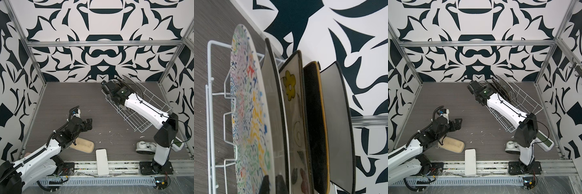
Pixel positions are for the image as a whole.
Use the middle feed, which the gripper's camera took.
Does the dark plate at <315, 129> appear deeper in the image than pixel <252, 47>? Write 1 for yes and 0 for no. 1
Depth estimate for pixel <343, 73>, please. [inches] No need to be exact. Around 20 inches
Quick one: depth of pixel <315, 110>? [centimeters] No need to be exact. Around 23 centimeters
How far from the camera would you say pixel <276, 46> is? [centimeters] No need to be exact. Around 48 centimeters
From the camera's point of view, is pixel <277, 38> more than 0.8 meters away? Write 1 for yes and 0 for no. 0
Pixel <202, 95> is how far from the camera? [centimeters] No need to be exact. Around 27 centimeters
